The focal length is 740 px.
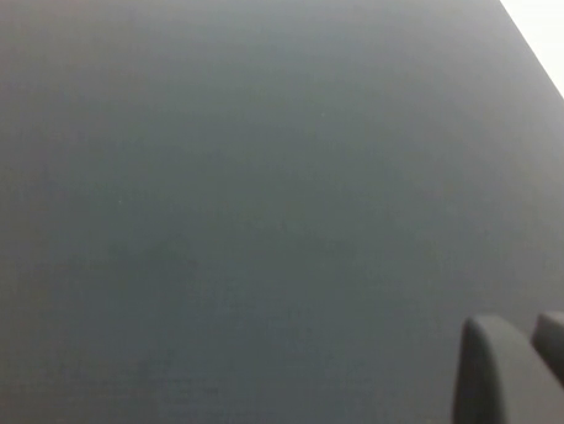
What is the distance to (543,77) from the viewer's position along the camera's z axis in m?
0.499

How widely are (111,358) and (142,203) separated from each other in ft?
0.277

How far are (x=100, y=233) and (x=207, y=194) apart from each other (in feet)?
0.184

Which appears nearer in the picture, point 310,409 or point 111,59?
point 310,409

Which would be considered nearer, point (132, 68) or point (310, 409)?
point (310, 409)

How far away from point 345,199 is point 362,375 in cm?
10.3

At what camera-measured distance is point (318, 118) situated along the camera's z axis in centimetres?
40.4

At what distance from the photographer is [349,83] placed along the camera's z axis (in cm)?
43.9

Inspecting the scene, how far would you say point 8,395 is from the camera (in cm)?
23.8

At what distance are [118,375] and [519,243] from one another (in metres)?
0.202

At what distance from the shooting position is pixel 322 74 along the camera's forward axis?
0.440 meters

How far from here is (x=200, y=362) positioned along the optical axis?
265mm

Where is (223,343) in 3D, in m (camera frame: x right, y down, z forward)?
(-0.022, 0.049, 0.273)

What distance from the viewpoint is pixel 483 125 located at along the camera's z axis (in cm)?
43.5

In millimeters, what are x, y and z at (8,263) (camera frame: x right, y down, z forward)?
(-105, 20, 280)

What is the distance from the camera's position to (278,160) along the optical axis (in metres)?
0.367

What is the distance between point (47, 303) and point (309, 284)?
105mm

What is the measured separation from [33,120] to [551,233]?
255mm

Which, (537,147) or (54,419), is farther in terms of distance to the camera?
(537,147)

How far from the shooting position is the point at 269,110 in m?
0.400

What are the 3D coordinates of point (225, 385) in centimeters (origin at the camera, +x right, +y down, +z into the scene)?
(-2.0, 6.1, 26.0)
